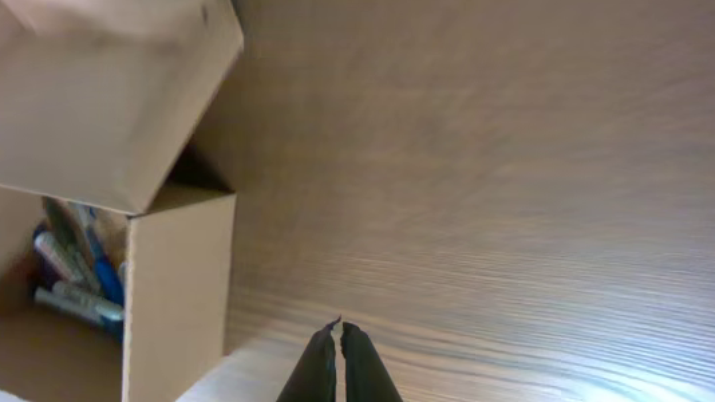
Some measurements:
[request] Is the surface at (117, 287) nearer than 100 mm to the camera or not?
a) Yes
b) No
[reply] b
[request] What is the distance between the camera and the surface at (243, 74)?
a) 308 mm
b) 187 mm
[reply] a
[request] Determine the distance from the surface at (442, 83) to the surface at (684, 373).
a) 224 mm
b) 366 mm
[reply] a
